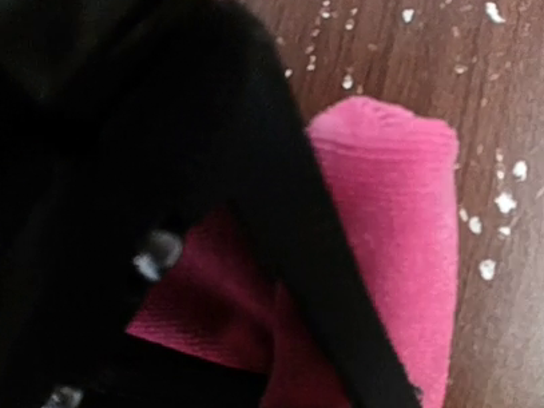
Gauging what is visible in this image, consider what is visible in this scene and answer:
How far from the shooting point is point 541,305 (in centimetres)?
8.1

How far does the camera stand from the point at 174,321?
0.101 meters

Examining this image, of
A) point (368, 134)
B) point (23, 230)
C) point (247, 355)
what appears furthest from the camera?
point (247, 355)

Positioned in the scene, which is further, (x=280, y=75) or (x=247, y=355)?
(x=247, y=355)

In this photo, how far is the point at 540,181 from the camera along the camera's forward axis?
0.085m

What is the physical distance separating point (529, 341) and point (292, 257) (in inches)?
2.47

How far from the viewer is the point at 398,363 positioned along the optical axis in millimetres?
70

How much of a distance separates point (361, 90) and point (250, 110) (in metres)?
0.066

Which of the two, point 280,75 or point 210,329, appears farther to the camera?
point 210,329

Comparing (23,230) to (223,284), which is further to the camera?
(223,284)

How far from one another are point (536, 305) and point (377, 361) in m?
0.042

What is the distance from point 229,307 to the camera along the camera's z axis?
3.80 inches

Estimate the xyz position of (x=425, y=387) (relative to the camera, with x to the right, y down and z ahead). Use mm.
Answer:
(29, 35, 78)

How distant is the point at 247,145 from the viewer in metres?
0.046

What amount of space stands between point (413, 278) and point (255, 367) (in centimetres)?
4.1

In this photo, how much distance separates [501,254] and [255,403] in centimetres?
5.9

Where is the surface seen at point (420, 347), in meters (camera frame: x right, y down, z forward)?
(0.027, 0.026, 0.077)

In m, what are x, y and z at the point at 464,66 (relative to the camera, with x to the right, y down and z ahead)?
(0.044, -0.033, 0.095)

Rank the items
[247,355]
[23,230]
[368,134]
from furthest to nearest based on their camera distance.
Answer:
[247,355] > [368,134] > [23,230]

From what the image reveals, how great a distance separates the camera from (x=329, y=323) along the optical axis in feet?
0.199

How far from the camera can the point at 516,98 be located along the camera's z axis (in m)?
0.089

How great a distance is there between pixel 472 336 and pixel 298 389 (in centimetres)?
4.3

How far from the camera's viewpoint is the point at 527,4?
3.55 inches
